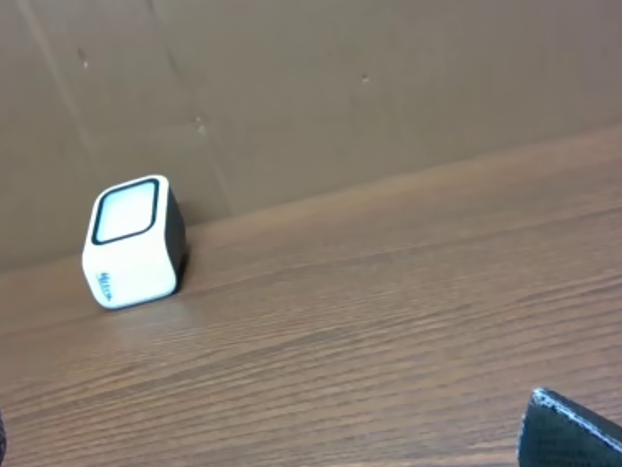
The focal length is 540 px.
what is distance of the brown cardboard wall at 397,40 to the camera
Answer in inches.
22.1
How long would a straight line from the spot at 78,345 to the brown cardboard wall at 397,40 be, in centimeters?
44.1
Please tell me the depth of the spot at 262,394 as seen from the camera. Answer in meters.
0.374
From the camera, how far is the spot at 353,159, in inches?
24.8
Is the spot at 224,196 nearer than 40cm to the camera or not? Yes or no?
no
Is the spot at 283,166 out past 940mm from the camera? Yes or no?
no
